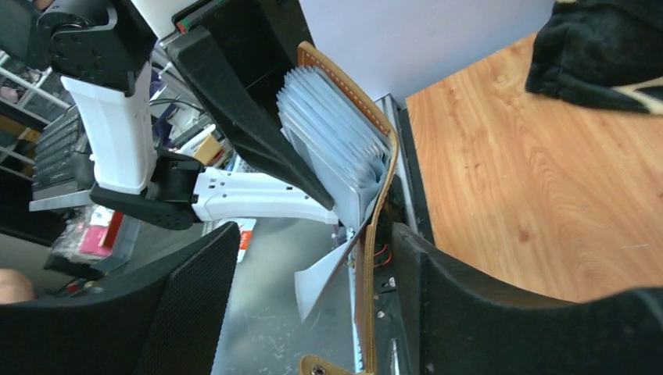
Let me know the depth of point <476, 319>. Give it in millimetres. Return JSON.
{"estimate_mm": 65}
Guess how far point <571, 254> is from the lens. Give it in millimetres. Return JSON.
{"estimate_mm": 387}
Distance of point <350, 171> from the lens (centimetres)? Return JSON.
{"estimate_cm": 14.6}
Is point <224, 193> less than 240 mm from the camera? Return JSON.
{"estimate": false}
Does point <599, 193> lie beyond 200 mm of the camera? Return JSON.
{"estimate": true}
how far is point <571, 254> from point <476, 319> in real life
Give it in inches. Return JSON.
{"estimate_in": 16.3}
